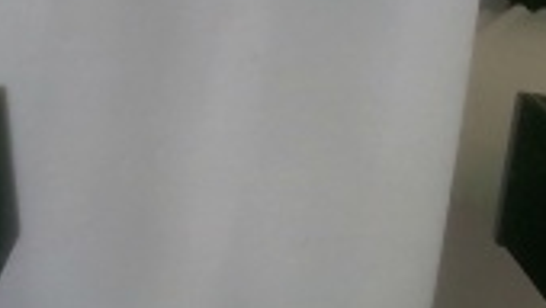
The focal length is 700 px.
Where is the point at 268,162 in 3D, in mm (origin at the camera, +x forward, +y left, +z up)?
(295, 3, -3)

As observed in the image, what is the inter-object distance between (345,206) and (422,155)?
0.127ft

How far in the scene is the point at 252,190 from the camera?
11.66 inches

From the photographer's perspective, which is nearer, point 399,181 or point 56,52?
point 56,52

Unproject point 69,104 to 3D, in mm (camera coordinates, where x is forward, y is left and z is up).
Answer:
(281, 85, 21)

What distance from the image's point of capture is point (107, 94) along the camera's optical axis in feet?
0.926

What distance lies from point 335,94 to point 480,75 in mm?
191

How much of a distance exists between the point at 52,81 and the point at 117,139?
36 mm

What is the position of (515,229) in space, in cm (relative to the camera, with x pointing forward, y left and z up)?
(11.0, -3.6, -1.1)

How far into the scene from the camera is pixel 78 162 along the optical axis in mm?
286

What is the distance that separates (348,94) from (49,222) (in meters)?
0.137

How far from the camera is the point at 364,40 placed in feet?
0.954

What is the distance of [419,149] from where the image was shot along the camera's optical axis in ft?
0.989

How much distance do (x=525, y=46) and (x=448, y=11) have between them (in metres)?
0.189

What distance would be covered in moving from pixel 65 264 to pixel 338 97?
0.444 feet

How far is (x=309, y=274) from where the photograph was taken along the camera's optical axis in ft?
1.002

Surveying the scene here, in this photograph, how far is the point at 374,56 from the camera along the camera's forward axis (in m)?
0.292

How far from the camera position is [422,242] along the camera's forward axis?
0.309 meters

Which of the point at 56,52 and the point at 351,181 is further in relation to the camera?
the point at 351,181

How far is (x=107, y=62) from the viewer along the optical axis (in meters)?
0.280
